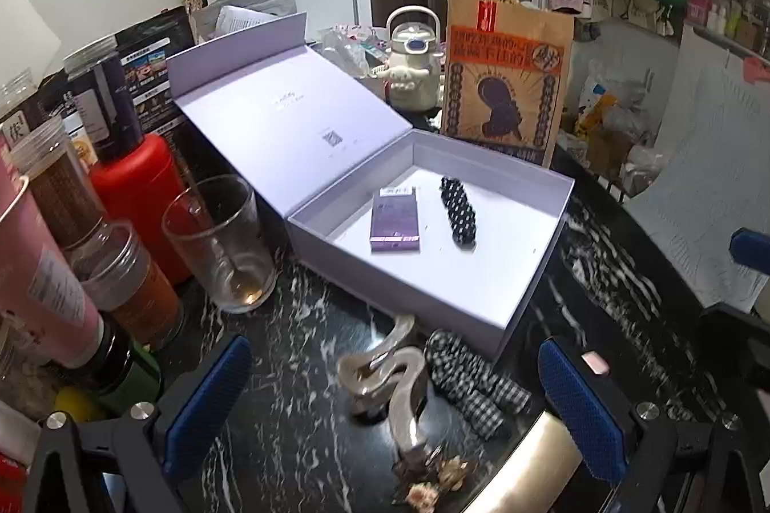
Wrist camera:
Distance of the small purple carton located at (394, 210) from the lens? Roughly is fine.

39 cm

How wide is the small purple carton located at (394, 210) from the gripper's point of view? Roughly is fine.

5 cm

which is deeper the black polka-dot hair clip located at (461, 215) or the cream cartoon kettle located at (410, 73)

The cream cartoon kettle

